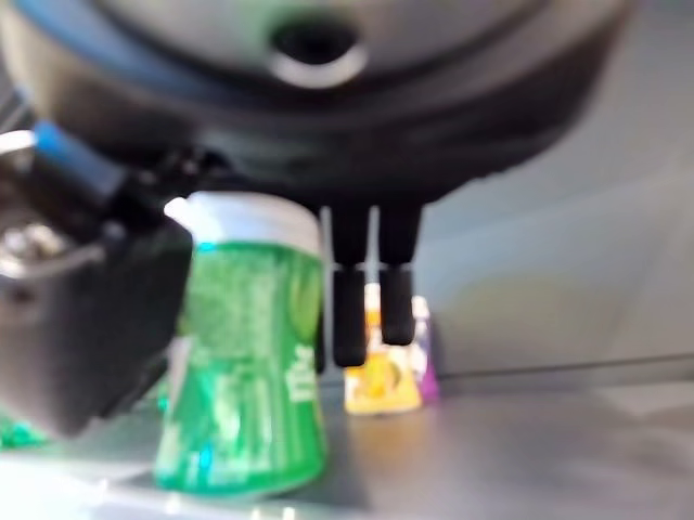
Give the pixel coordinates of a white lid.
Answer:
(256, 220)

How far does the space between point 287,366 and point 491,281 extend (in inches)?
8.35

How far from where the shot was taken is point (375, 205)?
0.280ft

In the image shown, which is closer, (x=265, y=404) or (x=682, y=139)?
(x=265, y=404)

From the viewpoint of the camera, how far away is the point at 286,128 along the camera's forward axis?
0.049 m

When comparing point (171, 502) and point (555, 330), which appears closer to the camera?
point (171, 502)

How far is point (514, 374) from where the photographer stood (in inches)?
9.16

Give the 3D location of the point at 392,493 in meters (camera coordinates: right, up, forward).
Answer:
(0.012, -0.058, 0.085)

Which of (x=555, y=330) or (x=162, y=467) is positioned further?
(x=555, y=330)

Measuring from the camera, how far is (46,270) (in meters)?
0.048

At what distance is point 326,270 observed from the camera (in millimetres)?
124

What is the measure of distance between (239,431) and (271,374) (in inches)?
0.54

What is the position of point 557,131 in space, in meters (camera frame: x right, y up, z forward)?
(0.037, 0.024, 0.057)

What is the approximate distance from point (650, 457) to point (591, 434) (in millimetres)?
29

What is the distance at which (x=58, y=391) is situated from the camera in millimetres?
61

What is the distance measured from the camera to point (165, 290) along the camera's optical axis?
68 mm

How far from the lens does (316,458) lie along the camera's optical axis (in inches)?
3.17
